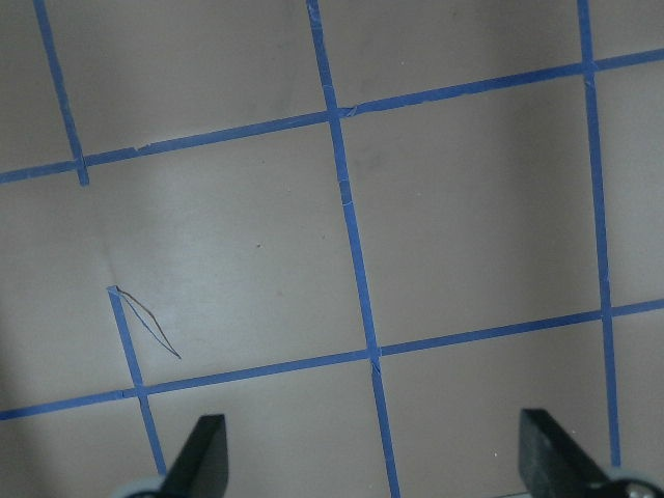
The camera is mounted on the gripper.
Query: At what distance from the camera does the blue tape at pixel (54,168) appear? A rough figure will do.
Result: The blue tape at pixel (54,168) appears at a camera distance of 46 centimetres.
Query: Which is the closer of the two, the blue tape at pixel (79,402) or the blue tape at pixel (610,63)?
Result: Looking at the blue tape at pixel (79,402) and the blue tape at pixel (610,63), the camera sits closer to the blue tape at pixel (610,63).
